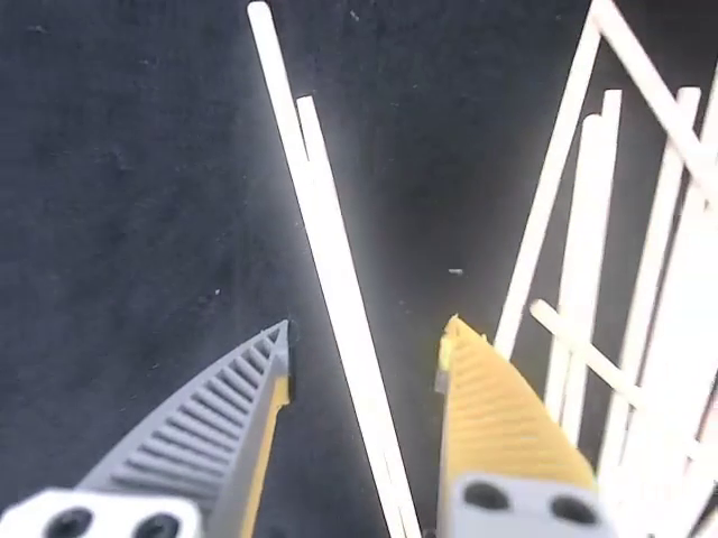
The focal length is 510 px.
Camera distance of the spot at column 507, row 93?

It's about 0.145m away.

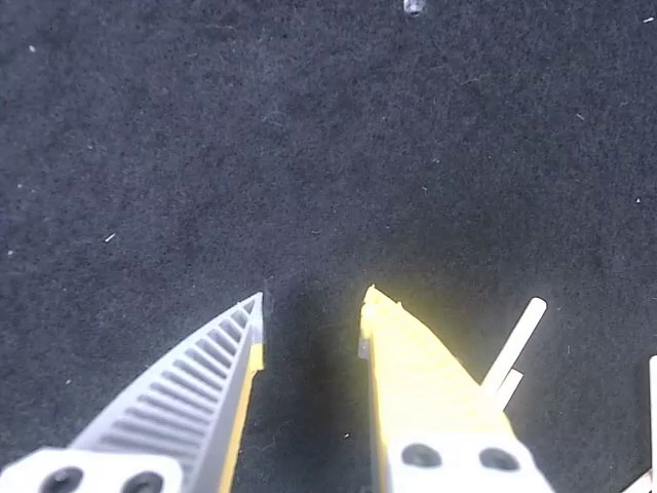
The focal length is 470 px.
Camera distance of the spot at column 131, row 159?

It's about 0.133m away.

